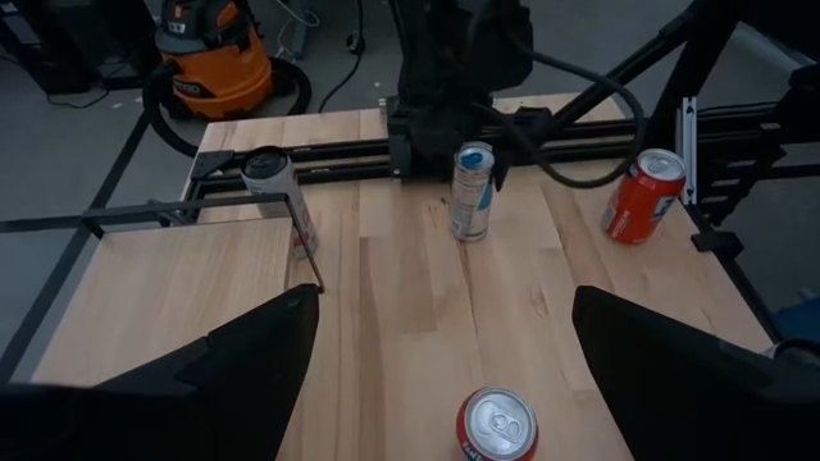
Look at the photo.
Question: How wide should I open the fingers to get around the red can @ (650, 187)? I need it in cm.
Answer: 6.3

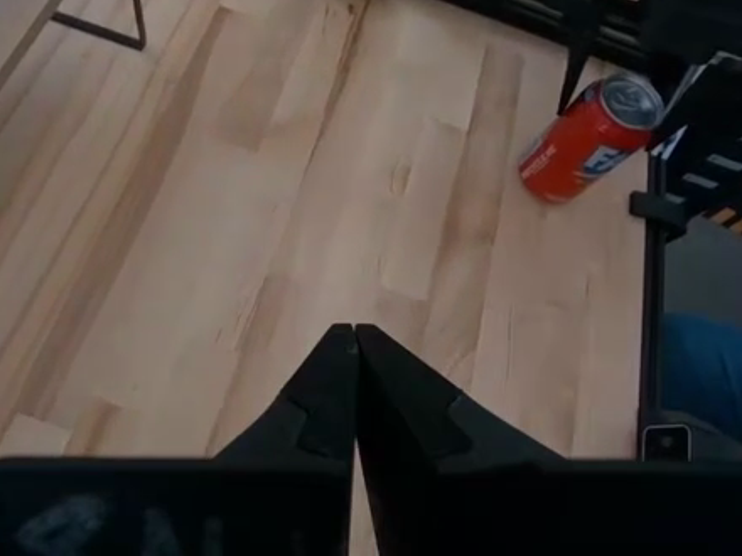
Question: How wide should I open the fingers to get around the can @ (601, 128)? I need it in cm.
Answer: 6.0

